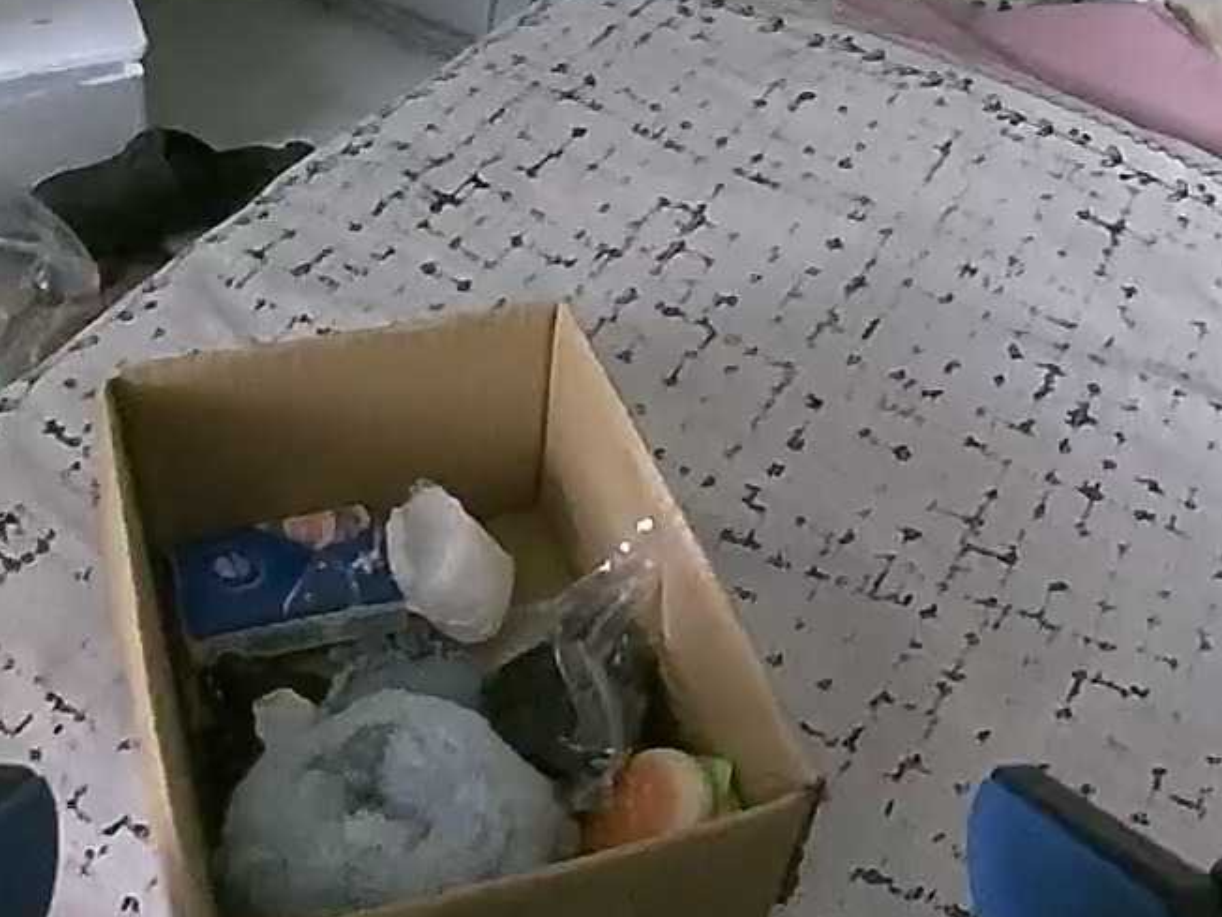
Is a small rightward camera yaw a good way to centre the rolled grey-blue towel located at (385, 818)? no
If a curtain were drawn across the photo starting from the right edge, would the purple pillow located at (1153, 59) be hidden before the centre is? yes
